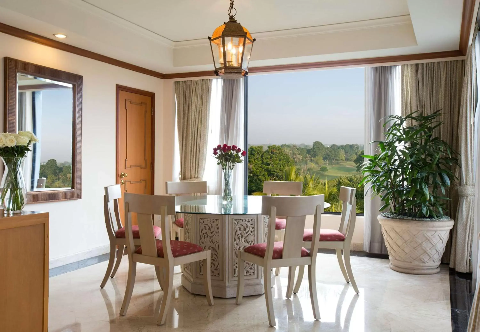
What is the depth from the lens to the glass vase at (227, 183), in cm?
408.6
